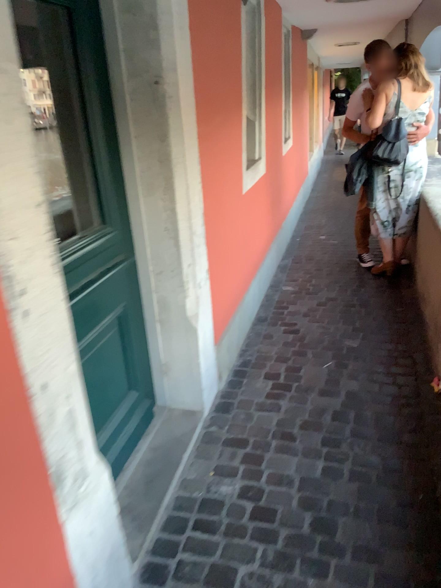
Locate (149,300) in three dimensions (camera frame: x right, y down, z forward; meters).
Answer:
(-0.31, 0.06, 2.14)

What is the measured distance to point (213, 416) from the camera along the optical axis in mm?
2303

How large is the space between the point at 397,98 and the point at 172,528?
318 cm

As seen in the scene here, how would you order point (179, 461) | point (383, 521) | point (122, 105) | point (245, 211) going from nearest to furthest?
1. point (383, 521)
2. point (122, 105)
3. point (179, 461)
4. point (245, 211)

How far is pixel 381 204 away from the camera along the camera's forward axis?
370cm

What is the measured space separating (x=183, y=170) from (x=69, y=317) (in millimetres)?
990

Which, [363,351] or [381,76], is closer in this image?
[363,351]

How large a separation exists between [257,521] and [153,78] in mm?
1617

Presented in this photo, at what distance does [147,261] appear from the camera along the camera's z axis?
2.07 m

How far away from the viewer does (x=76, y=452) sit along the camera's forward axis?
1196 millimetres

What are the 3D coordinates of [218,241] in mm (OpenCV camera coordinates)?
(-6, -229, 2430)

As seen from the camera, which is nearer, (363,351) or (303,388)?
(303,388)

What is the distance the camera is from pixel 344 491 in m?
1.79

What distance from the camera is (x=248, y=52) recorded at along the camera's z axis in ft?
9.71

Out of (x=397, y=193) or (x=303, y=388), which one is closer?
(x=303, y=388)

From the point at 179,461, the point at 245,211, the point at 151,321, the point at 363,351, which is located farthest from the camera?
the point at 245,211

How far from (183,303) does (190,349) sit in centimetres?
22

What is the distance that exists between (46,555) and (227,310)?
65.8 inches

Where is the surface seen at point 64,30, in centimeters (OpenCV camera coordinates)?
(-52, -86, 165)

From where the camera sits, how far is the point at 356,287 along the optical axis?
370 cm

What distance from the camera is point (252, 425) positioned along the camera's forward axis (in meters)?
2.21

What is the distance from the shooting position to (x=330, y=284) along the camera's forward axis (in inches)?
149

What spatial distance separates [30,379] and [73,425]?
0.24 m
